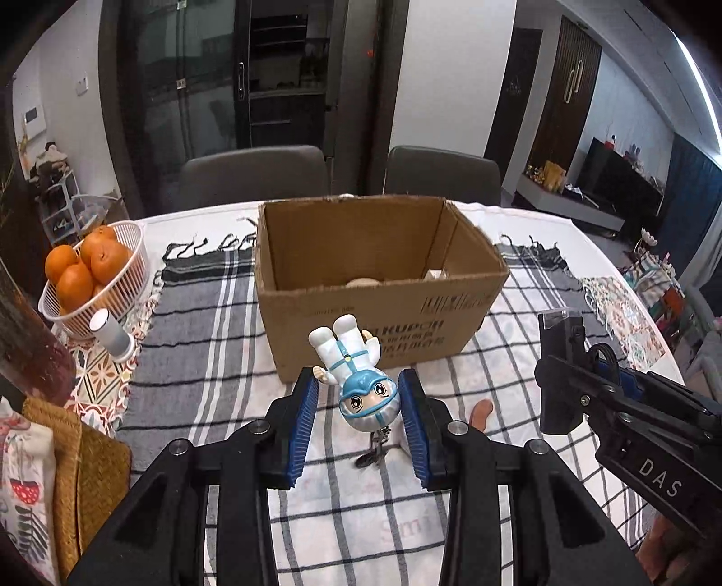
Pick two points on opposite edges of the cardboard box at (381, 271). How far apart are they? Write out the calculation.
Real size ≈ 20.7 cm
Endpoints: (370, 196), (395, 367)
Size in pixels = √((395 − 370)² + (367 − 196)²) = 173 px
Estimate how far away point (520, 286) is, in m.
0.463
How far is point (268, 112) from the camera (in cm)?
245.6
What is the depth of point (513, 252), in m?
0.538
